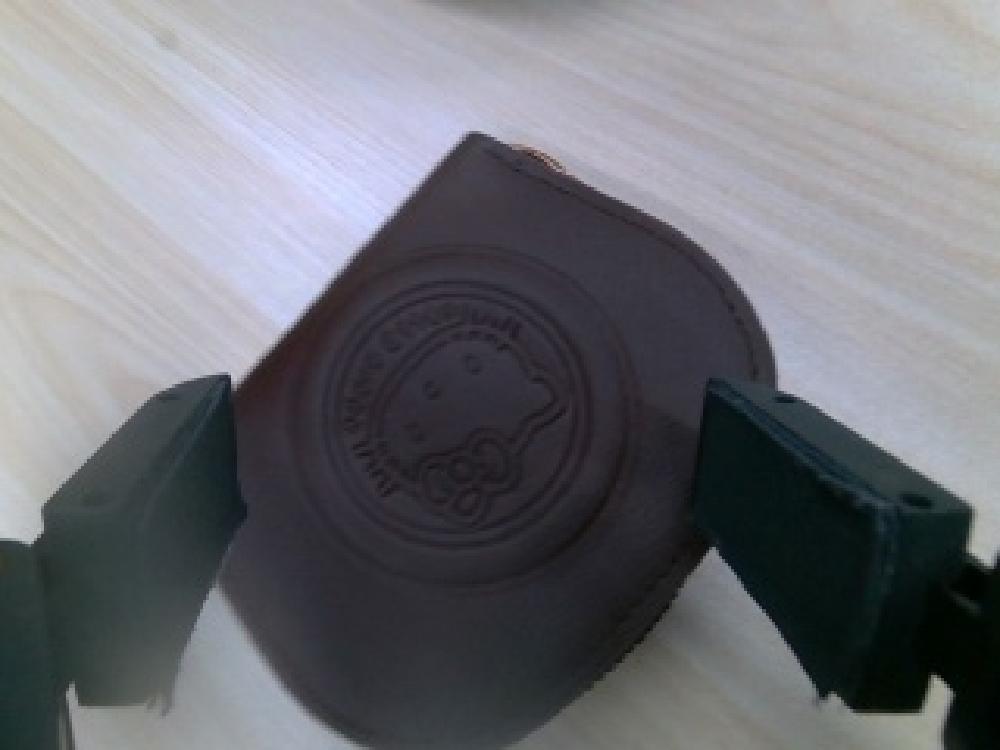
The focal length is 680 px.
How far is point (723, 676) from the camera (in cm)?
13.0
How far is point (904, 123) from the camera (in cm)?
14.3
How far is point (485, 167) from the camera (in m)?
0.137
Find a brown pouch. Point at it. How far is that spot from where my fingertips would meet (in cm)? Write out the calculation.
Where the fingertips would meet: pixel (458, 414), depth ≈ 11.2 cm
Brown pouch: pixel (467, 551), depth ≈ 11.9 cm
Forward = object depth - fingertip depth = 11.9 - 11.2 = 0.7 cm
Right of the fingertips ≈ 0.2 cm
Down from the fingertips ≈ 2.4 cm
Distance = sqrt(forward^2 + right^2 + down^2) = sqrt(0.7^2 + 0.2^2 + 2.4^2) = 2.5 cm
